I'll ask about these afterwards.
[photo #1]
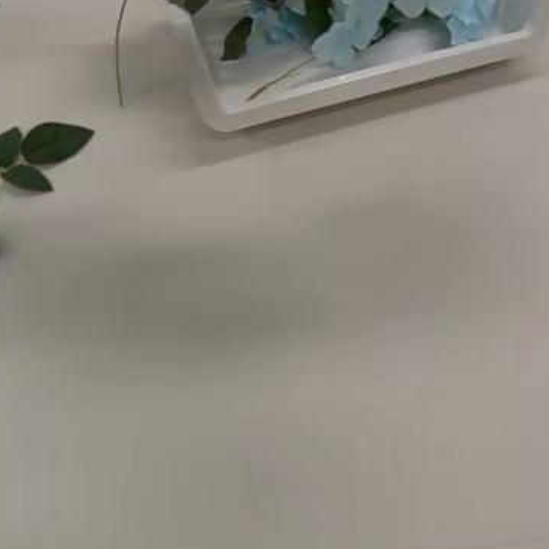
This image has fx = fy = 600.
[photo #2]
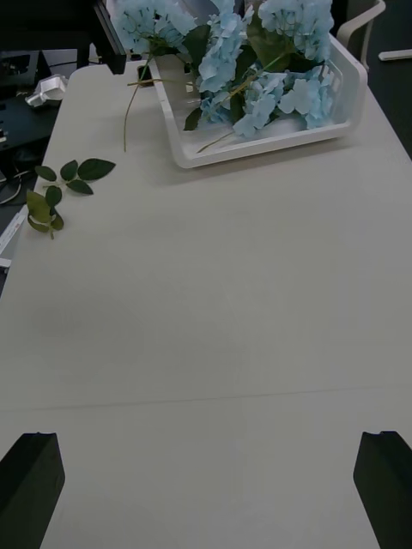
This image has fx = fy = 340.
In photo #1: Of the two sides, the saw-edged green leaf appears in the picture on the left.
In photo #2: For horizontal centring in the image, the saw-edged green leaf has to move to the right.
